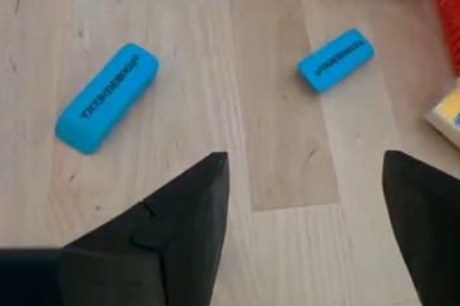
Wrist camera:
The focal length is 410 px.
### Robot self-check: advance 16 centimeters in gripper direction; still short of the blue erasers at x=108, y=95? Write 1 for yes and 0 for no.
0

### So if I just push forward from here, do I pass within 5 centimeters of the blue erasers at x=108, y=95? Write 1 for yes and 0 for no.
0

